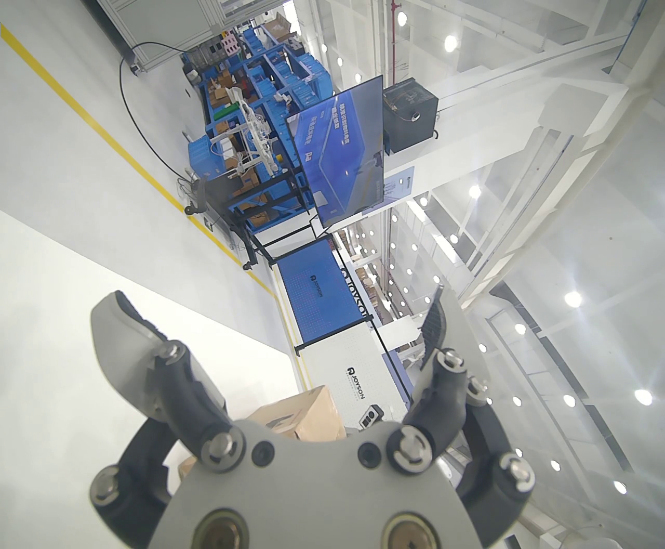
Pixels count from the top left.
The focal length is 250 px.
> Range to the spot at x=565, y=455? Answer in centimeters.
approx. 477.4 centimeters
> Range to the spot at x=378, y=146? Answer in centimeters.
approx. 238.9 centimeters
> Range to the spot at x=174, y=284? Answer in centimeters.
approx. 152.0 centimeters
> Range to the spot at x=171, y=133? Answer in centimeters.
approx. 234.1 centimeters
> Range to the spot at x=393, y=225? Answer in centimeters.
approx. 633.4 centimeters
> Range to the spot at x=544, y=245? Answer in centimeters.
approx. 446.3 centimeters
